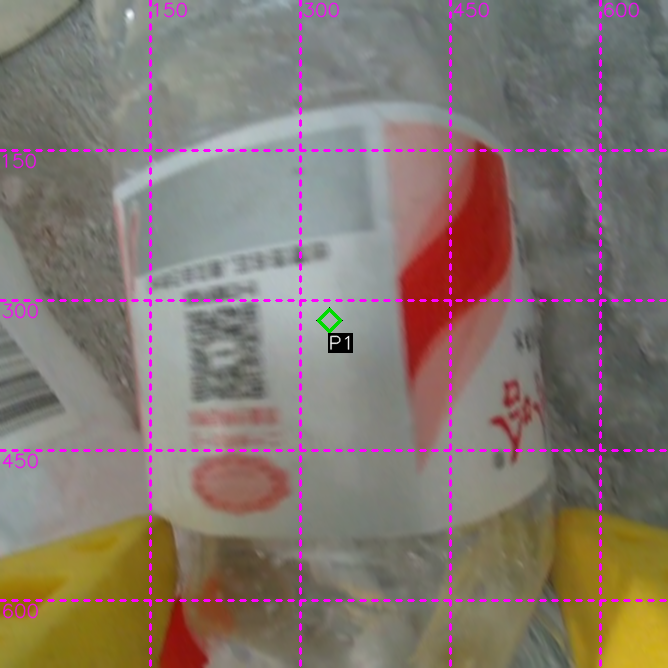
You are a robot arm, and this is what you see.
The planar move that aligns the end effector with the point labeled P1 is zero inches left and two inches up.
